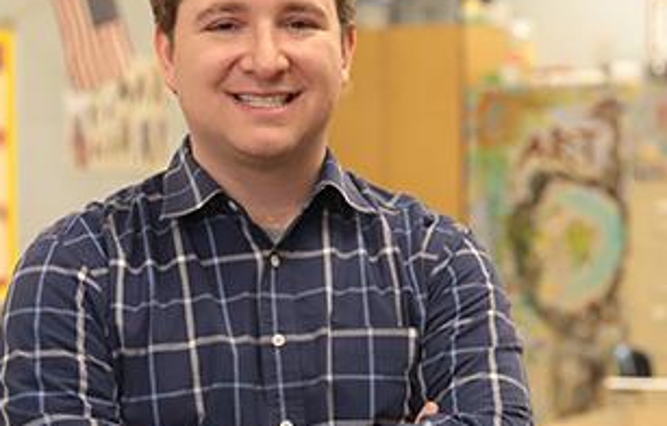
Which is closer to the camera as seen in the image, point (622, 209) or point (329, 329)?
point (329, 329)

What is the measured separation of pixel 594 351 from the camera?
9.77m

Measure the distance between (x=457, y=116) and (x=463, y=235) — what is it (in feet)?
27.2

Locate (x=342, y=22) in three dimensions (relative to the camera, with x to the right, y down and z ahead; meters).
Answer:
(0.01, -0.19, 1.92)

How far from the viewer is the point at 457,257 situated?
1980mm

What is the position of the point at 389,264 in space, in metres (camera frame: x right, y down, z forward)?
(0.06, 0.05, 1.94)

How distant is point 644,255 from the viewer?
31.0 ft

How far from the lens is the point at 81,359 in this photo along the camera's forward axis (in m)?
1.83

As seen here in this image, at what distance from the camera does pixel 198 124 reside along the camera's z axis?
1887 millimetres

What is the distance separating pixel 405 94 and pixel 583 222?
1.30 metres

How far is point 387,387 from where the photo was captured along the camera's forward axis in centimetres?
190

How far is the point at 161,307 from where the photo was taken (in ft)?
6.10

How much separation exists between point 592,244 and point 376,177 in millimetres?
1419

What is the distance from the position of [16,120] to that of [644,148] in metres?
3.20

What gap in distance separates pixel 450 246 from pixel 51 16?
691 cm

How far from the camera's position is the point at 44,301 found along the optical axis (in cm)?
184

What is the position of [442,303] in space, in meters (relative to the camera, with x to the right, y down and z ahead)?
(0.11, 0.09, 1.96)

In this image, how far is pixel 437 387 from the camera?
1946mm

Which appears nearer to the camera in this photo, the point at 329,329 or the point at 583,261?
the point at 329,329

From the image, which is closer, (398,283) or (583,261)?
(398,283)

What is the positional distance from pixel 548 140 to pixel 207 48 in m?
8.17
